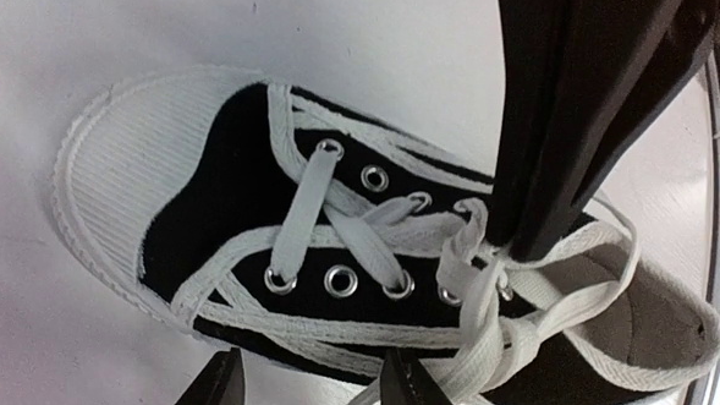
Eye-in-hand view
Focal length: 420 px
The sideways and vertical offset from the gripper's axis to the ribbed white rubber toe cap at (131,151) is 56mm left and 39mm up.
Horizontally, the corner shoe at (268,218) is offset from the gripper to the left.
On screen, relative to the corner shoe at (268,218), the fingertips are lower.
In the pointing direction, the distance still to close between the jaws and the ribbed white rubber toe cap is 41mm.
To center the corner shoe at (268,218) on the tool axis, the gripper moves 14mm left and 22mm up.
